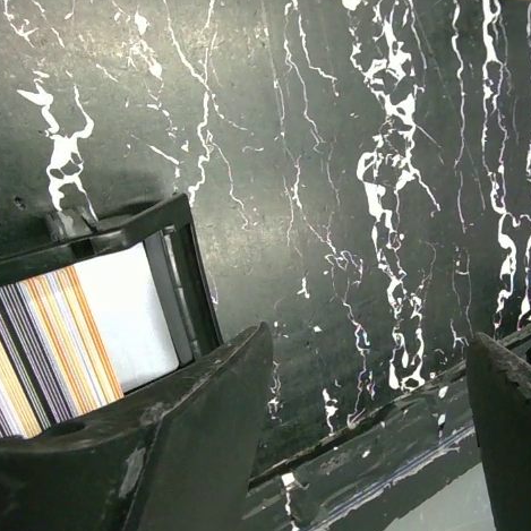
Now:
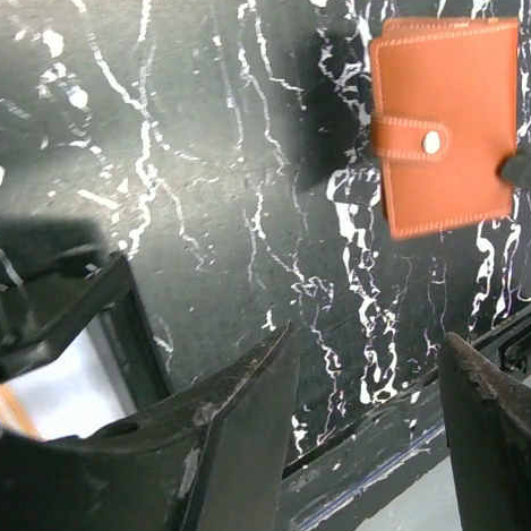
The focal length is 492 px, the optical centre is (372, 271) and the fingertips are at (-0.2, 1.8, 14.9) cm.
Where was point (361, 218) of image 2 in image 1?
[387, 200]
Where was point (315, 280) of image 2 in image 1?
[346, 254]
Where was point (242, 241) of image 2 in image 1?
[282, 207]
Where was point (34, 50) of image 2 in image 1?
[126, 28]
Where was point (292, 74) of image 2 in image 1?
[327, 64]
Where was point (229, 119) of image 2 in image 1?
[274, 98]
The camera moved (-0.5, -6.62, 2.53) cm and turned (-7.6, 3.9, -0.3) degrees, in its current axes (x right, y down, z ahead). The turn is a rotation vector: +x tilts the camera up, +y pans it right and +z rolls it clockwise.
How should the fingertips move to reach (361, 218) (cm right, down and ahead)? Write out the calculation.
In image 1: (387, 200)
Lens distortion: small
With the camera's turn undone = (387, 200) rotated by (7.6, -3.9, 0.3) degrees = (354, 132)
Disparity in y = 132 - 218 = -86 px
Pixels from centre = 132 - 271 = -139 px
Depth = (focal length * move down - pixels from centre * move ahead) / disparity = (492 * (-6.62) - (-139) * 2.53) / (-86) = (-3257.04 - (-351.67)) / (-86) = -2905.37 / (-86) = 33.8 cm
Right of the camera = (x - centre x) * depth / focal length = (361 - 372) * 33.8 / 492 = -0.8 cm
Down from the camera = (y - centre y) * depth / focal length = (218 - 271) * 33.8 / 492 = -3.6 cm
Offset = (right, down, depth) - fingertips = (-0.8, -3.6, 33.8) - (-0.2, 1.8, 14.9) = (-0.6, -5.4, 18.9) cm
Is that point where the fingertips would close? no
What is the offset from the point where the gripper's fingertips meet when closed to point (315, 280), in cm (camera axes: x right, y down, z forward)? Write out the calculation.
In image 1: (346, 254)
Lens distortion: small
With the camera's turn undone = (346, 254) rotated by (7.6, -3.9, 0.3) degrees = (312, 187)
Disparity in y = 187 - 280 = -93 px
Pixels from centre = 187 - 271 = -84 px
Depth = (focal length * move down - pixels from centre * move ahead) / disparity = (492 * (-6.62) - (-84) * 2.53) / (-93) = (-3257.04 - (-212.52)) / (-93) = -3044.52 / (-93) = 32.7 cm
Right of the camera = (x - centre x) * depth / focal length = (315 - 372) * 32.7 / 492 = -3.8 cm
Down from the camera = (y - centre y) * depth / focal length = (280 - 271) * 32.7 / 492 = 0.6 cm
Offset = (right, down, depth) - fingertips = (-3.8, 0.6, 32.7) - (-0.2, 1.8, 14.9) = (-3.6, -1.2, 17.8) cm
Is that point where the fingertips would close? no
